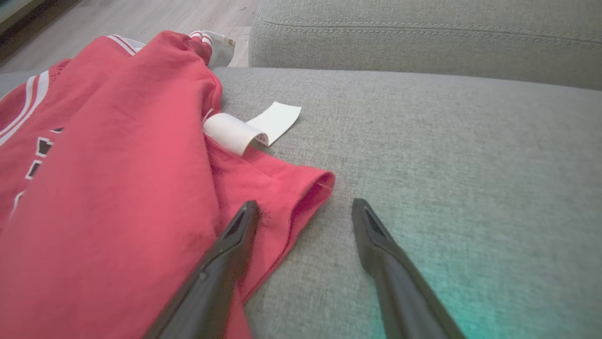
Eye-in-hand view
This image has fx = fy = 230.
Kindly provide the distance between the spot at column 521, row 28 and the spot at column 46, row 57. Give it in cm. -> about 199.8 cm
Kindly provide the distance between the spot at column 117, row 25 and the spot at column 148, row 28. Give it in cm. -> about 28.4 cm
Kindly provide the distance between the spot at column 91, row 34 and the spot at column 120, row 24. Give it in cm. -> about 19.0 cm
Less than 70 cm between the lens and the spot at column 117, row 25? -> no
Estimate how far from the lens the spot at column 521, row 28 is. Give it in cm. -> about 20.1 cm
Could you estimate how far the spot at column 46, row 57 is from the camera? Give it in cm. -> about 120.4 cm
